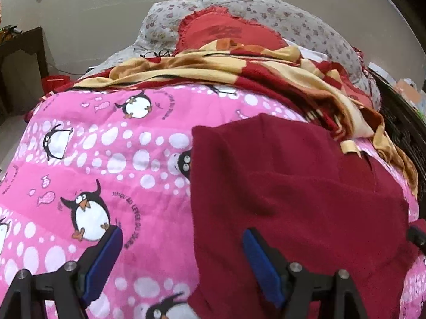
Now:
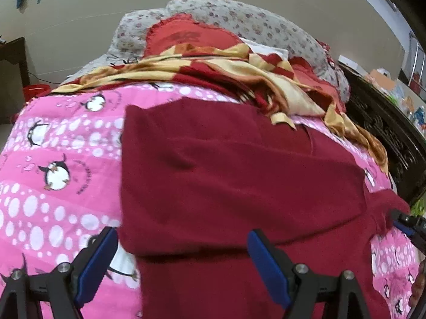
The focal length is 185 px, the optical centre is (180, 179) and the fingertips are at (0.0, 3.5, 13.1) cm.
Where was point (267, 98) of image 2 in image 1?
[334, 119]
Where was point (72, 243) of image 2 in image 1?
[124, 316]
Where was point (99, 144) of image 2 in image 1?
[148, 168]
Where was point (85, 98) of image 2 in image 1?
[121, 97]
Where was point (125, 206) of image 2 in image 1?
[202, 266]
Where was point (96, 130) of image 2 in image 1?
[142, 147]
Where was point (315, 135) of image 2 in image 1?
[375, 165]
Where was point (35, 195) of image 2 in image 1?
[61, 246]
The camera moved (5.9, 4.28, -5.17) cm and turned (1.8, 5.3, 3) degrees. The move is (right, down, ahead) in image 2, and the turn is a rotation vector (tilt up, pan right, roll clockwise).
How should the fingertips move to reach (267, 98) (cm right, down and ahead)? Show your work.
In image 1: (334, 119)
Lens distortion: too large to triangulate
Depth ≈ 26.5 cm
Right of the camera ≈ 14.6 cm
Down from the camera ≈ -13.7 cm
Offset = (right, down, depth) − fingertips = (14.6, -13.7, 26.5) − (0.0, 3.5, 13.1) = (14.6, -17.2, 13.4) cm
Between the fingers? no
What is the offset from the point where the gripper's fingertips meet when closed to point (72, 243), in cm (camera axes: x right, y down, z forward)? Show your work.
In image 1: (124, 316)
Lens distortion: too large to triangulate
Depth ≈ 14.7 cm
Right of the camera ≈ -10.4 cm
Down from the camera ≈ 6.2 cm
Offset = (right, down, depth) − fingertips = (-10.4, 6.2, 14.7) − (0.0, 3.5, 13.1) = (-10.4, 2.7, 1.6) cm
Between the fingers? no
